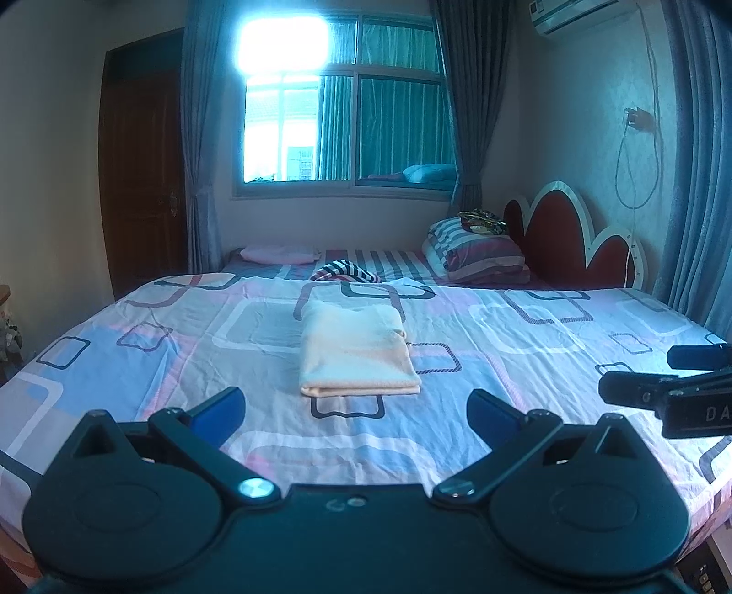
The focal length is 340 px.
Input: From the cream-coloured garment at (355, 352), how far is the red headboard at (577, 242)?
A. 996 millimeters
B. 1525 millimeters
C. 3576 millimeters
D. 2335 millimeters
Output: B. 1525 millimeters
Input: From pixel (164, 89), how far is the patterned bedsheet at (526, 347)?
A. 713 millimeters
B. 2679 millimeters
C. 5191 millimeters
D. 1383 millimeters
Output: B. 2679 millimeters
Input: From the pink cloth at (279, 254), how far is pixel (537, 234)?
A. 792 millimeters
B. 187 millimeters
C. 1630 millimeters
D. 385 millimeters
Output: C. 1630 millimeters
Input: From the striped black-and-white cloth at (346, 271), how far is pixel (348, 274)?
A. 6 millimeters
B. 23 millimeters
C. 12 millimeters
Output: B. 23 millimeters
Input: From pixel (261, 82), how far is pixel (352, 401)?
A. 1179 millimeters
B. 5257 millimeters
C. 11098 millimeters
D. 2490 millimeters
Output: D. 2490 millimeters
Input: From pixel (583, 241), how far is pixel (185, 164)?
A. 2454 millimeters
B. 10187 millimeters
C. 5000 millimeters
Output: A. 2454 millimeters
